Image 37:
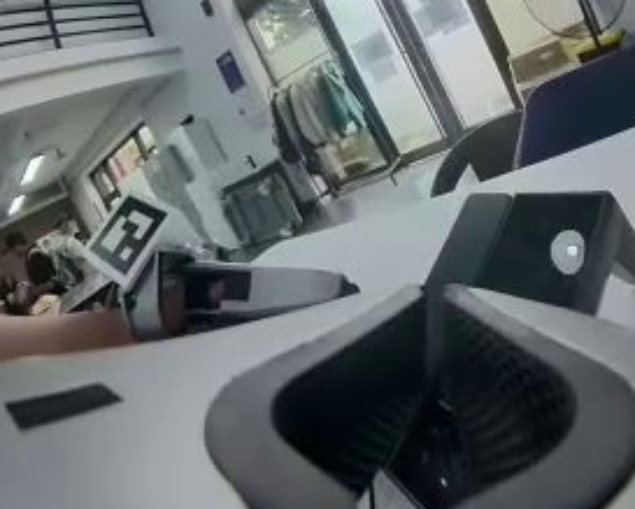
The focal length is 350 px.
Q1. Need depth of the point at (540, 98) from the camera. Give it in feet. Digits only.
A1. 1.7

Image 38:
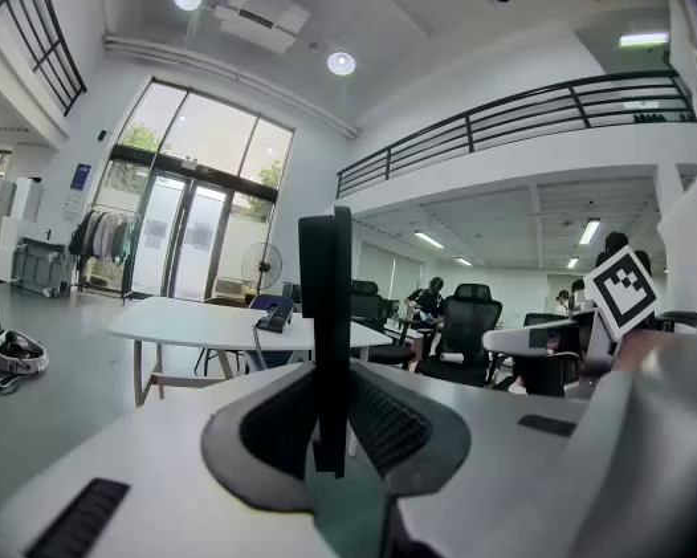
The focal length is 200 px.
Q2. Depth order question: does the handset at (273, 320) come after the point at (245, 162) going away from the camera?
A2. No.

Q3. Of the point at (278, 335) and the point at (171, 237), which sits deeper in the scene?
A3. point at (171, 237)

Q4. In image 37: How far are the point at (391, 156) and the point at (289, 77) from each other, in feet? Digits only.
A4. 5.0

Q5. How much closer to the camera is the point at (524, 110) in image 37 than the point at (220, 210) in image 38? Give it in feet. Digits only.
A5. 9.1

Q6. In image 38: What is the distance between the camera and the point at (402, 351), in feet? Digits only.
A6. 6.0

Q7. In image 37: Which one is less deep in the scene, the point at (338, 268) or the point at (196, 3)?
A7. point at (338, 268)

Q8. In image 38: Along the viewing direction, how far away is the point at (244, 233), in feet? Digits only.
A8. 12.0

